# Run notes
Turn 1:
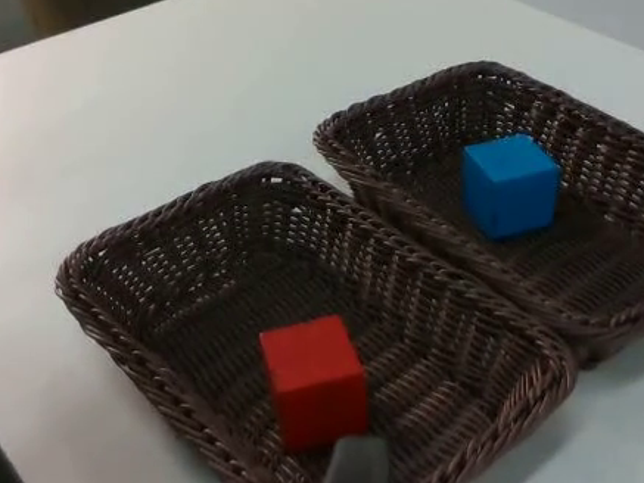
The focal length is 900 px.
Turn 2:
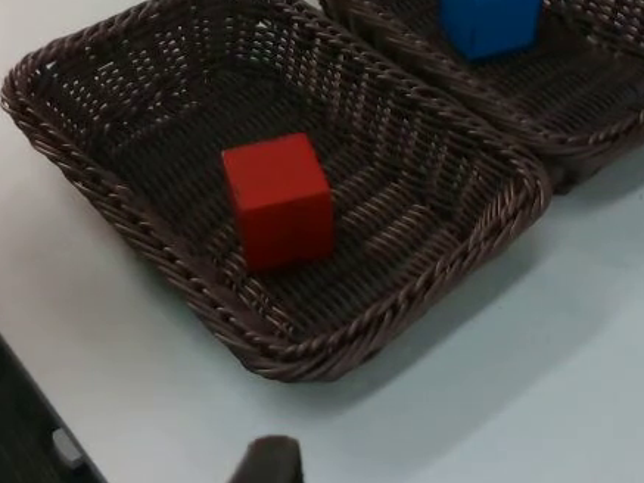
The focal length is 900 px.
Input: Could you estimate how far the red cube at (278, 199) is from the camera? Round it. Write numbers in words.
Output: forty-six centimetres
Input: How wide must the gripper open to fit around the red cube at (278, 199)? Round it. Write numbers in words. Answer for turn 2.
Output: five centimetres
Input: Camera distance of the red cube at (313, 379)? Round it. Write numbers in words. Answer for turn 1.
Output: forty-eight centimetres
